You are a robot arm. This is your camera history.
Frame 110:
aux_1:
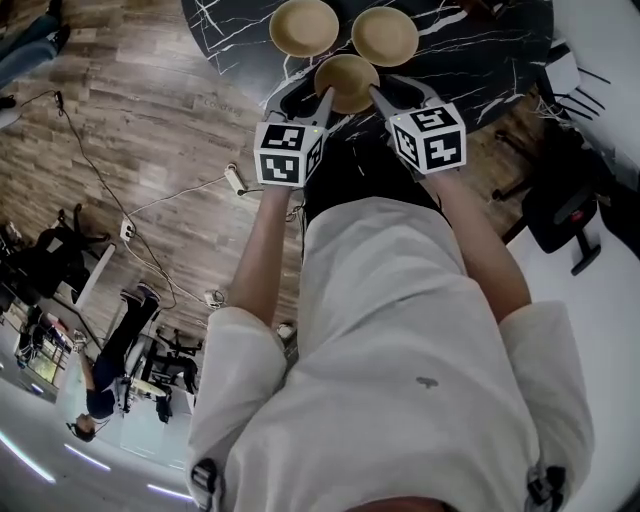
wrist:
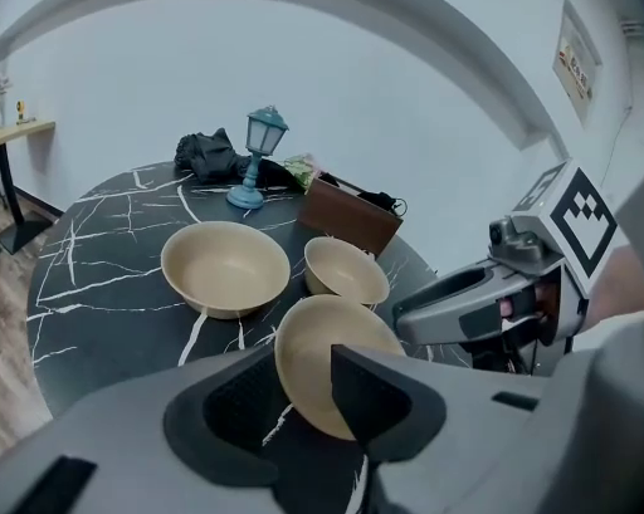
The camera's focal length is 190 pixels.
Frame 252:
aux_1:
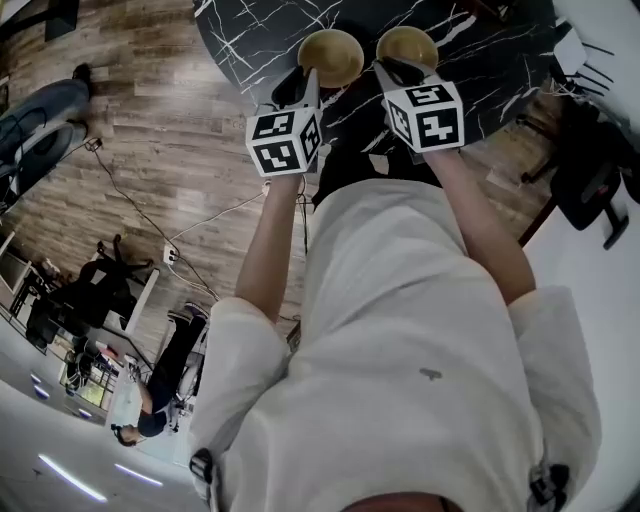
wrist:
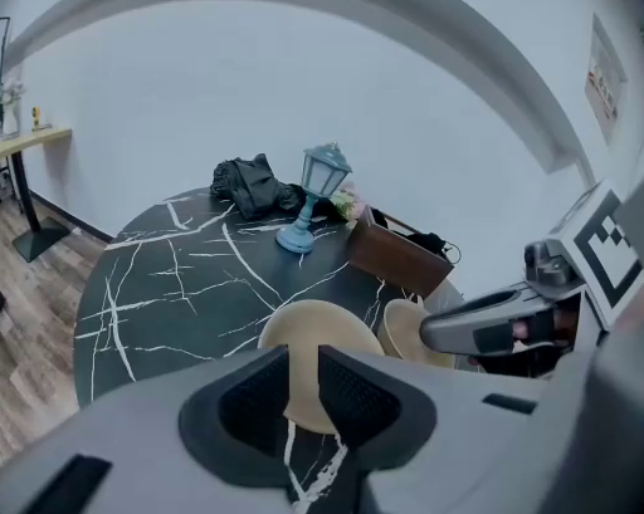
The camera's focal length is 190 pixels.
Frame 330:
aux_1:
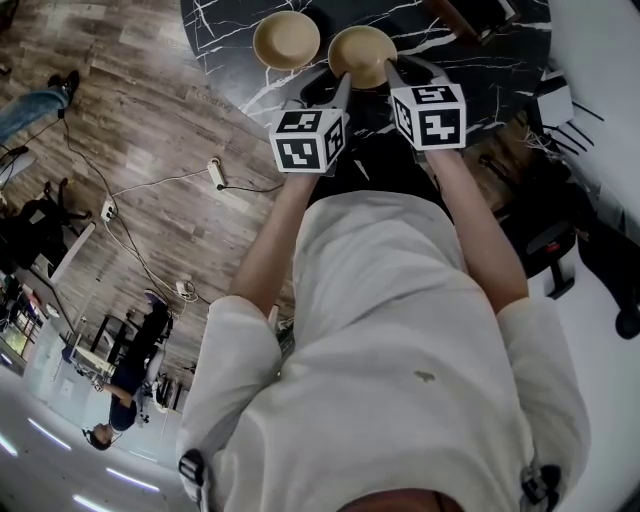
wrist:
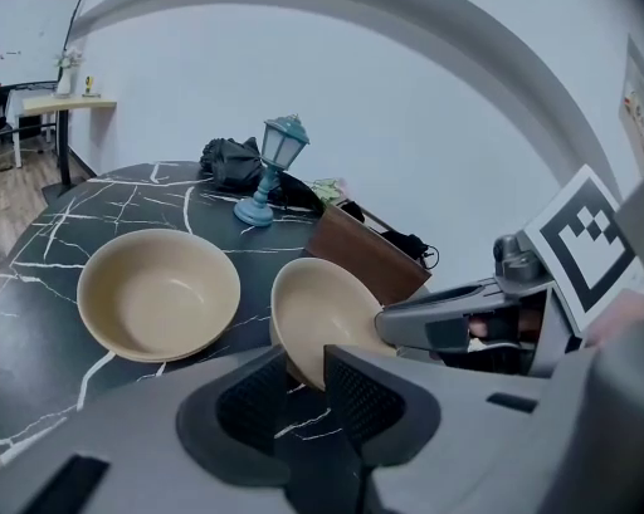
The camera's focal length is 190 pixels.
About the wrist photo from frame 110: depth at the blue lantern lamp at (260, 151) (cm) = 29.0
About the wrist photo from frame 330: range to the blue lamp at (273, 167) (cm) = 27.6
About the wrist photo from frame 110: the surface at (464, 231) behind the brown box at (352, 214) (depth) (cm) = 46.9
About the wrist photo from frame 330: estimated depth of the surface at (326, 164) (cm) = 58.8
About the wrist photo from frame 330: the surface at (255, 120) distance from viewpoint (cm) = 55.8
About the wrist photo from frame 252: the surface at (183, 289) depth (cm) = 18.4
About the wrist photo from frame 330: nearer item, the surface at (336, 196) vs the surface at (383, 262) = surface at (383, 262)
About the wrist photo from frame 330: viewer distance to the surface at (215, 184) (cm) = 34.4
